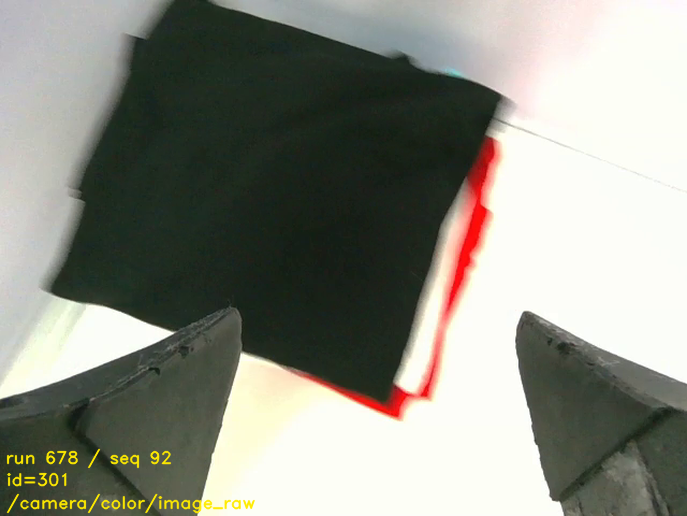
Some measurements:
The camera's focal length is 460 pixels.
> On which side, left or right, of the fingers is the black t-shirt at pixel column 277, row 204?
left
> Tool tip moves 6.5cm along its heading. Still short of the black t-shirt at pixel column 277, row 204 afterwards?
Yes
